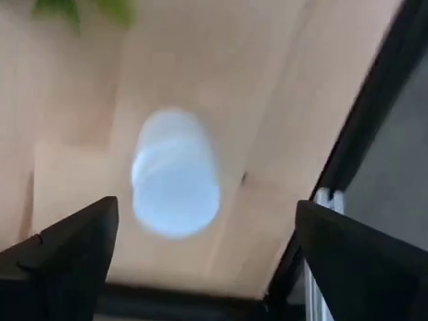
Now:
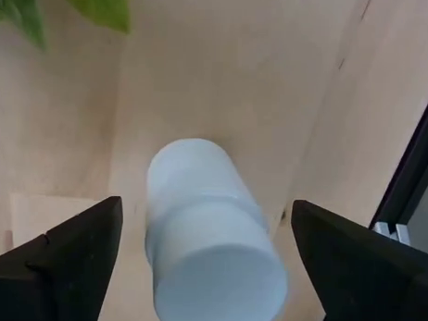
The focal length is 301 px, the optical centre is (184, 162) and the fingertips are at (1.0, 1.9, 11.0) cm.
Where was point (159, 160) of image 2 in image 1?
[148, 125]
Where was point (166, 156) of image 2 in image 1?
[153, 125]
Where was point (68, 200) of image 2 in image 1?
[79, 149]
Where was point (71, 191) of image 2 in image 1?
[82, 142]
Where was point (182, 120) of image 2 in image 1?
[167, 94]
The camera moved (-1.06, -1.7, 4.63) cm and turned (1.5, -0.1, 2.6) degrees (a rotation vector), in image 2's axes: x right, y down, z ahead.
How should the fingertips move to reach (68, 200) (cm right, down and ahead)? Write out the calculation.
Match in image 1: (79, 149)
Lens distortion: small
Without the rotation = (79, 149) rotated by (-1.5, 0.1, -2.6) degrees = (79, 162)
Parallax in y = 162 - 200 = -38 px
Pixels from centre = 162 - 162 = 0 px
Depth = (focal length × move down - pixels from centre × move ahead) / parallax = (301 × (-1.7) - 0 × 4.63) / (-38) = (-511.7 - 0) / (-38) = -511.7 / (-38) = 13.5 cm
Right of the camera = (x - centre x) × depth / focal length = (68 - 184) × 13.5 / 301 = -5.2 cm
Down from the camera = (y - centre y) × depth / focal length = (200 - 162) × 13.5 / 301 = 1.7 cm
From the fingertips = (right, down, depth) - fingertips = (-5.2, 1.7, 13.5) - (1.0, 1.9, 11.0) = (-6.2, -0.2, 2.5) cm
Between the fingers? no
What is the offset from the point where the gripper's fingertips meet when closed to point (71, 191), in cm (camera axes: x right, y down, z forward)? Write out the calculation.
Match in image 1: (82, 142)
Lens distortion: small
Without the rotation = (82, 142) rotated by (-1.5, 0.1, -2.6) degrees = (82, 155)
Parallax in y = 155 - 191 = -36 px
Pixels from centre = 155 - 162 = -7 px
Depth = (focal length × move down - pixels from centre × move ahead) / parallax = (301 × (-1.7) - (-7) × 4.63) / (-36) = (-511.7 - (-32.41)) / (-36) = -479.29 / (-36) = 13.3 cm
Right of the camera = (x - centre x) × depth / focal length = (71 - 184) × 13.3 / 301 = -5.0 cm
Down from the camera = (y - centre y) × depth / focal length = (191 - 162) × 13.3 / 301 = 1.3 cm
From the fingertips = (right, down, depth) - fingertips = (-5.0, 1.3, 13.3) - (1.0, 1.9, 11.0) = (-6.0, -0.6, 2.3) cm
Between the fingers? no
